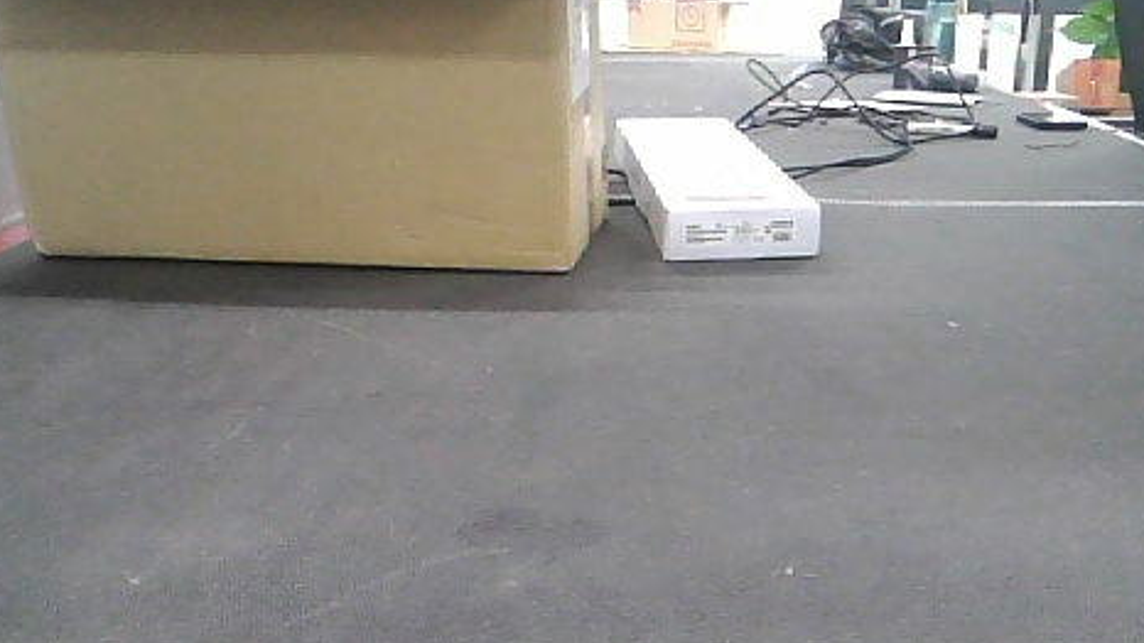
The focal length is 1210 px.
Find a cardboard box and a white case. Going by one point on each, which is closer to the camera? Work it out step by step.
Cardboard box: at (288, 109), depth ≈ 97.4 cm
White case: at (718, 190), depth ≈ 113.8 cm
Compare the depths: 97.4 < 113.8
Closer: cardboard box
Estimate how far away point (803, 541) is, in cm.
56.6
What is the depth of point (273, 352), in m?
0.825
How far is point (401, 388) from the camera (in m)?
0.758
